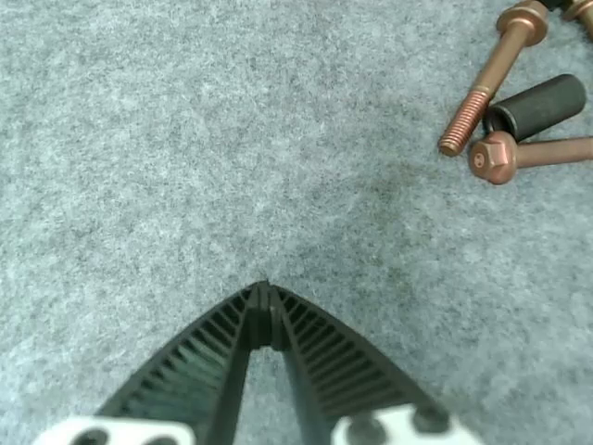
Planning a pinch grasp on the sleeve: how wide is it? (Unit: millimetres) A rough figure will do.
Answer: 17
